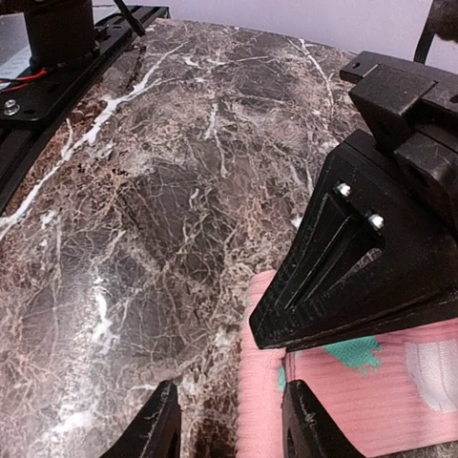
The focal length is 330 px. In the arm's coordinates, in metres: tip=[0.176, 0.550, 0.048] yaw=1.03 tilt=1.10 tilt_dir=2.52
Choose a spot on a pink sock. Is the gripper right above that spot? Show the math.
Pink sock: at (426, 385)
Spot straight below the gripper: (221, 406)
Error right in the picture ≈ 0.095 m
Error up in the picture ≈ 0.000 m
Picture right, in the arm's axes = (cos(yaw), sin(yaw)) = (cos(1.03), sin(1.03)) = (0.515, 0.857)
Picture up, in the arm's axes = (-sin(yaw), cos(yaw)) = (-0.857, 0.515)
Move = error right × picture right + error up × picture up = 0.095 × (0.515, 0.857) + 0.000 × (-0.857, 0.515) = (0.049, 0.081) m
Goal = tip + move = (0.176, 0.550) + (0.049, 0.081) = (0.225, 0.631) m
Length of the move = √(0.049² + 0.081²) = 0.095 m
Lined up (within 0.02 m)? 0.095 ≥ 0.02, so no
